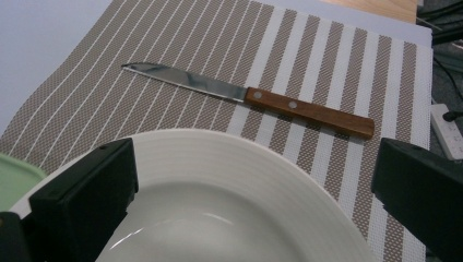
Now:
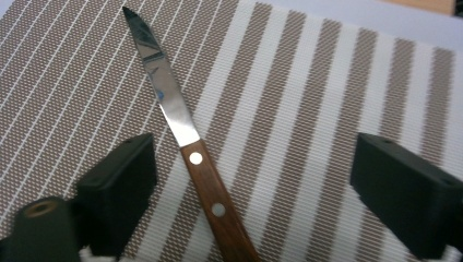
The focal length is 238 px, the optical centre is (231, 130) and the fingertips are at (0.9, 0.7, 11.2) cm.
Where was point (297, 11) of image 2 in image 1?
[314, 15]
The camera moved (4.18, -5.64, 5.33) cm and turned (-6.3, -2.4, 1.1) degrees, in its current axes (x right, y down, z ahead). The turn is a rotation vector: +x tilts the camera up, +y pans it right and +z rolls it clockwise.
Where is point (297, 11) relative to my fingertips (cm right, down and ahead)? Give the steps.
Same point in image 1: (314, 15)
Lens distortion: small
Without the rotation = (314, 15) rotated by (6.3, 2.4, -1.1) degrees = (328, -23)
Parallax in y = -23 − 11 = -34 px
Pixels from centre = -23 − 130 = -153 px
Depth = (focal length × move down − pixels from centre × move ahead) ÷ parallax = (238 × (-5.64) − (-153) × 5.33) ÷ (-34) = (-1342.32 − (-815.49)) ÷ (-34) = -526.83 ÷ (-34) = 15.5 cm
Right of the camera = (x − centre x) × depth ÷ focal length = (297 − 231) × 15.5 ÷ 238 = 4.3 cm
Down from the camera = (y − centre y) × depth ÷ focal length = (11 − 130) × 15.5 ÷ 238 = -7.8 cm
From the fingertips = (right, down, depth) − fingertips = (4.3, -7.8, 15.5) − (0.9, 0.7, 11.2) = (3.4, -8.5, 4.3) cm
Would closing now pinch that exact spot? no
